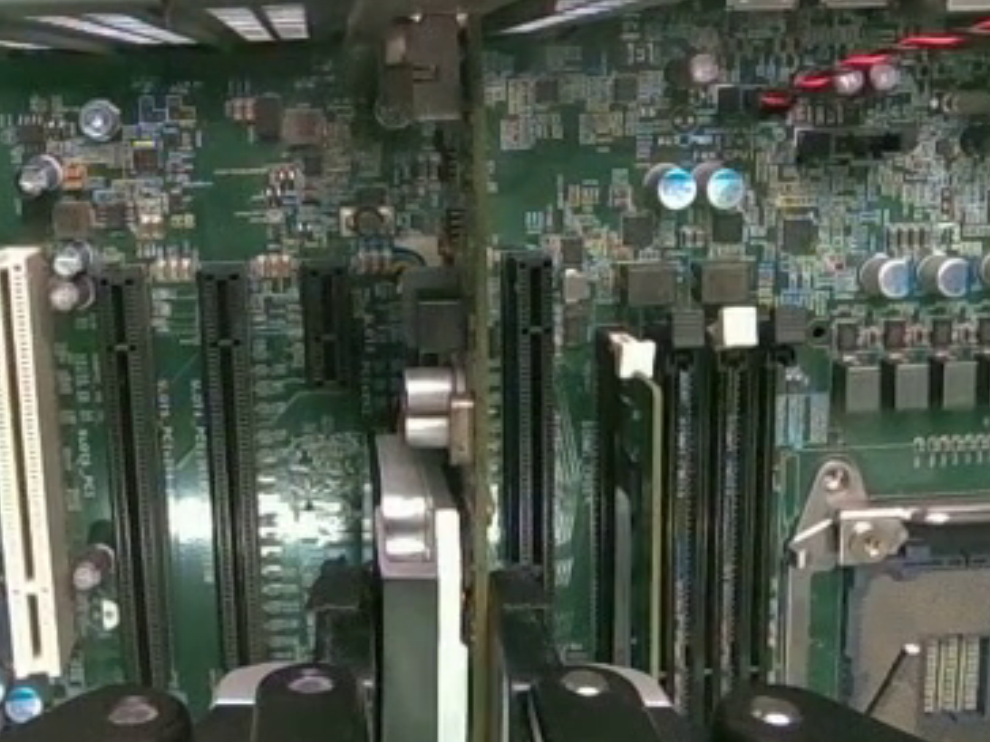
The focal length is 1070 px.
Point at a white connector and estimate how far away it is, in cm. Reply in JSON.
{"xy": [23, 425], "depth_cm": 20.9}
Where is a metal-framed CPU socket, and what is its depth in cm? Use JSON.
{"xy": [956, 631], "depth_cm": 23.5}
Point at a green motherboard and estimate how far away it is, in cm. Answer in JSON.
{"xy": [235, 207], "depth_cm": 21.6}
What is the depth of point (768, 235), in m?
0.222
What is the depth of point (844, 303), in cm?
22.4
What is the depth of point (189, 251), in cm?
21.7
